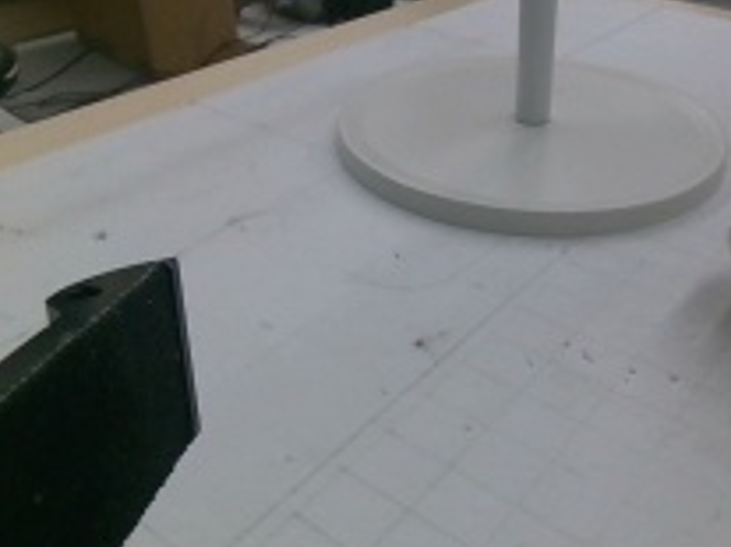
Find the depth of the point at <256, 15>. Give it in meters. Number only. 2.629
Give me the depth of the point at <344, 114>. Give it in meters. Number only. 0.416
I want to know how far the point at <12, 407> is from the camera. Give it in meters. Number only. 0.066
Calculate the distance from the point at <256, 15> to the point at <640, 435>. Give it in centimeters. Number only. 260.8
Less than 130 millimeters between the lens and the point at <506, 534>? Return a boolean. false
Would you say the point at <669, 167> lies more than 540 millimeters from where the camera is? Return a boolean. false
